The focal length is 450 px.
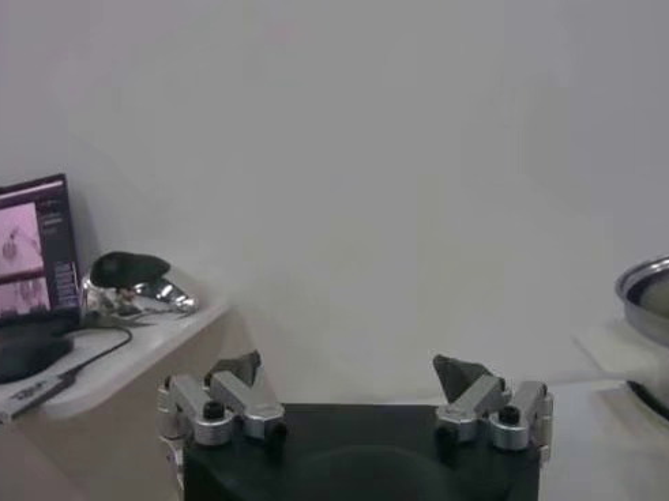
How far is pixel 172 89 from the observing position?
2.427ft

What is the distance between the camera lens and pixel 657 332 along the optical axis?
0.300 meters

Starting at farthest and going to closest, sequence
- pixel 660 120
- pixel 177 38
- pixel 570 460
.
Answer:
pixel 177 38 > pixel 660 120 > pixel 570 460

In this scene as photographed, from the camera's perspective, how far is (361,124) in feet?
2.215

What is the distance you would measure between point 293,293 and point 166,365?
0.274 metres

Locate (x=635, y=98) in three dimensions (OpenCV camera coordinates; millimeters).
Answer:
(401, -202, 601)

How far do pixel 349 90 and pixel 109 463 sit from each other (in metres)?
0.796

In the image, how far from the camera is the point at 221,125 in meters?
0.726

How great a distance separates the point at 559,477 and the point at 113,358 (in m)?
0.512

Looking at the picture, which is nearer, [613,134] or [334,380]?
[613,134]

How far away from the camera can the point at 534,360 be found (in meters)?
0.644

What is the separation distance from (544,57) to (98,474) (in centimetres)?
103.3

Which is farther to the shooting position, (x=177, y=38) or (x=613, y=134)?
(x=177, y=38)

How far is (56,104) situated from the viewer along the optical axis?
794 mm

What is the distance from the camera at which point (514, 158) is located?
63.4 centimetres

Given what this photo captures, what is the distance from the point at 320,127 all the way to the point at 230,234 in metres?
0.226

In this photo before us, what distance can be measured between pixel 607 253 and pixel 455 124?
0.275 m

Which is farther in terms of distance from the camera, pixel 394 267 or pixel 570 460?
pixel 394 267

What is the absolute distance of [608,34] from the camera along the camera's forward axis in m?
0.601

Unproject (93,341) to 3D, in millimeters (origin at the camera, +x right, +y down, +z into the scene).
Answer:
(-342, 128, 627)

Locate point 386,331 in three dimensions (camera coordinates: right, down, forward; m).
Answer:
(0.079, 0.125, 0.692)

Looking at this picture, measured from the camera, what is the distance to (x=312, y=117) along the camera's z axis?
0.691 metres

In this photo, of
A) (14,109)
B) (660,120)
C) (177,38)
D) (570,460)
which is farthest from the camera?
(14,109)
